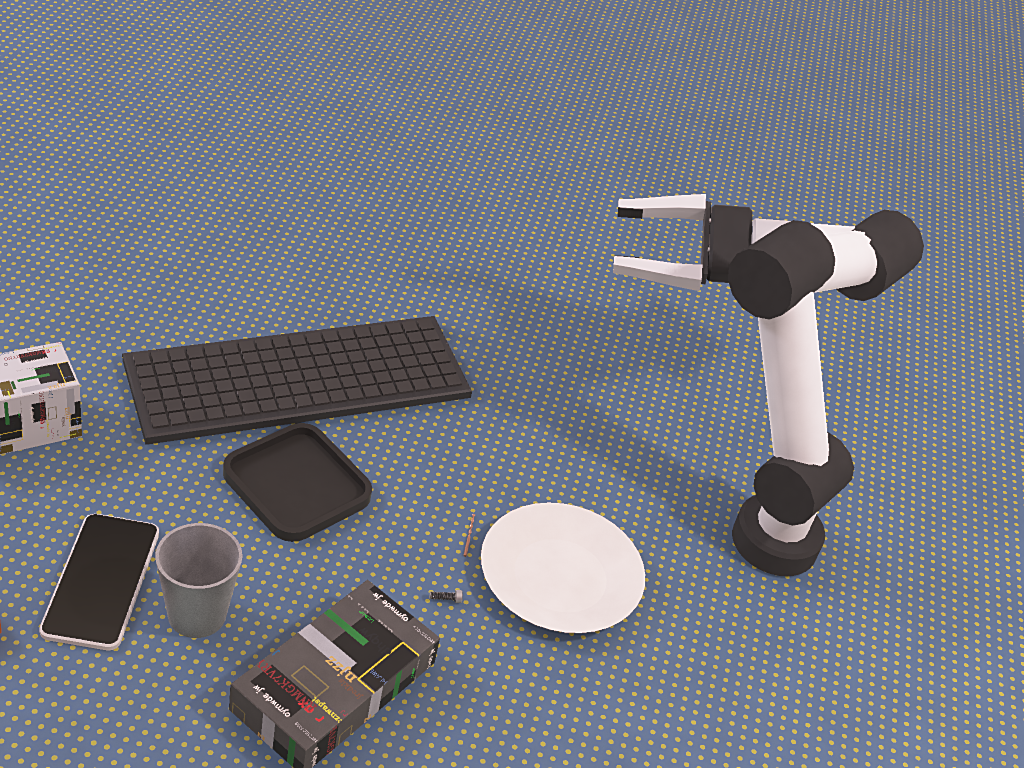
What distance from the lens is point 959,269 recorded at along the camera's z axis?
195.0 cm

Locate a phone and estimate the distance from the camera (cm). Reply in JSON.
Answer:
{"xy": [100, 582], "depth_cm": 131.9}

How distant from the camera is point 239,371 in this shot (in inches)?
60.67

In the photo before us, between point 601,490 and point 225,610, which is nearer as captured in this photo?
point 225,610

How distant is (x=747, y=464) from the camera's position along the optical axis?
1.594m

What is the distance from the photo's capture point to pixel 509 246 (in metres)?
1.815

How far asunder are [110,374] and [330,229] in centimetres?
37.0

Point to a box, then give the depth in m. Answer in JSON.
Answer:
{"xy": [333, 675], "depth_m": 1.249}

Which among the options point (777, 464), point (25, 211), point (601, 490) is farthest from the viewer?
point (25, 211)

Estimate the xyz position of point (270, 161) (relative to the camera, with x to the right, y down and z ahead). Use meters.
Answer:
(-0.315, -0.290, 1.862)

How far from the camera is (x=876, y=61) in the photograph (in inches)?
92.73

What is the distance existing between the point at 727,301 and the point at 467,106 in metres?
0.502

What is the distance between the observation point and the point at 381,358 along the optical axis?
1.599 metres

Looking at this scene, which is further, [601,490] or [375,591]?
[601,490]

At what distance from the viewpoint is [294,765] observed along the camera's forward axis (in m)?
1.218

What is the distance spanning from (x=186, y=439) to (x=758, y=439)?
0.635 m

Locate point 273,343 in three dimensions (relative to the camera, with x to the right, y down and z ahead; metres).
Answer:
(-0.265, -0.045, 1.585)

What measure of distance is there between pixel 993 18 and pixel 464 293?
4.417 feet

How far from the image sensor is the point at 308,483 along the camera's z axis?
1.459 metres
